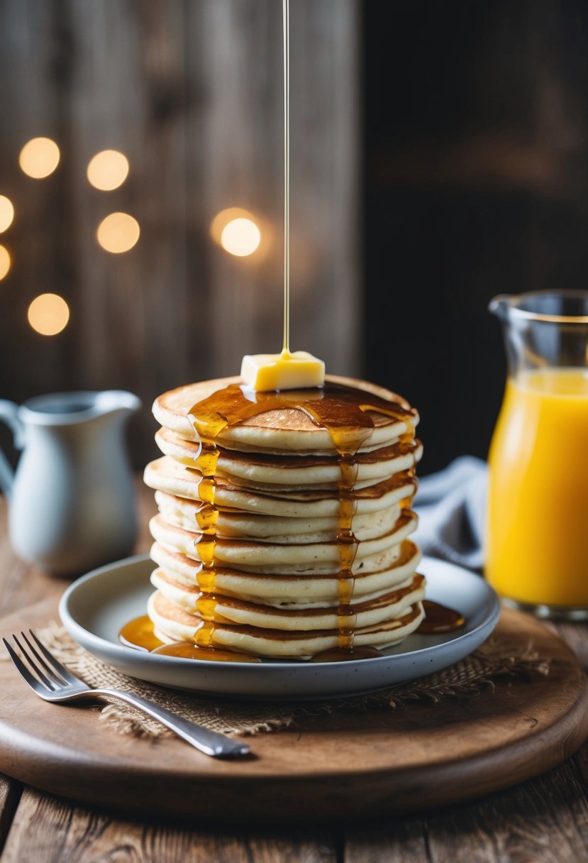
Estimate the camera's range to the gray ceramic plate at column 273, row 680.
Estimated at 27.2 inches.
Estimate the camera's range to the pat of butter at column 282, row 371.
Estimated at 30.6 inches.
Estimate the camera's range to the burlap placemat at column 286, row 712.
Estimated at 28.0 inches.
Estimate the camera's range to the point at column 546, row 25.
Estimated at 47.4 inches.
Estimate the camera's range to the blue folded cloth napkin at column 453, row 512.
Estimated at 39.9 inches.
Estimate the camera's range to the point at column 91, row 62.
Estimated at 49.6 inches.
